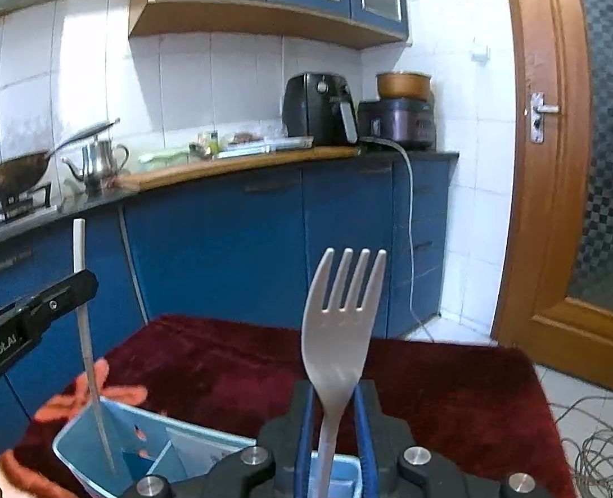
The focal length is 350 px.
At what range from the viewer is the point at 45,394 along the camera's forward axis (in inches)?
22.23

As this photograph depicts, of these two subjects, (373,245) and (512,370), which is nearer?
(512,370)

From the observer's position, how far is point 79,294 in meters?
0.170

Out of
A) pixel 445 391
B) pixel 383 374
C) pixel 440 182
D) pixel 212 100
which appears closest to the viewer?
pixel 445 391

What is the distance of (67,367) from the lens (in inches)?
23.58

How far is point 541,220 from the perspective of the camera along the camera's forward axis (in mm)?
1019

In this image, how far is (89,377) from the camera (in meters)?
0.186

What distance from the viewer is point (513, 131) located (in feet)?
3.602

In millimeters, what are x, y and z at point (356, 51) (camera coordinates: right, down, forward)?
(230, -1015, 1533)

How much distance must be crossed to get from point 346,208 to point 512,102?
0.796 m

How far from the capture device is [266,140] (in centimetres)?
100.0

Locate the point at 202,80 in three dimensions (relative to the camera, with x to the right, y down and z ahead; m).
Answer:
(-0.391, -0.641, 1.141)

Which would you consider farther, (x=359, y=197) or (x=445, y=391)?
(x=359, y=197)

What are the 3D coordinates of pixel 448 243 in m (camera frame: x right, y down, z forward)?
(0.633, -0.040, 1.460)

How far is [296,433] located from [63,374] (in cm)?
77.4

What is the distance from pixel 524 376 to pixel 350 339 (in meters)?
0.327

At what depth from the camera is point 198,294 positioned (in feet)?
2.593

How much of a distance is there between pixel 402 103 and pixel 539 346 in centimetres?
109.5

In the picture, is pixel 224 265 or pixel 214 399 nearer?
pixel 214 399

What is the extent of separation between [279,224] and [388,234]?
18.20 inches

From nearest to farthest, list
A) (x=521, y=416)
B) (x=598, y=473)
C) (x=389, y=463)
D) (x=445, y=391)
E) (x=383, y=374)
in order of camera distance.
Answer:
(x=389, y=463), (x=521, y=416), (x=445, y=391), (x=383, y=374), (x=598, y=473)

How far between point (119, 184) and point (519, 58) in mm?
1331

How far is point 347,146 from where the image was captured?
1151 millimetres
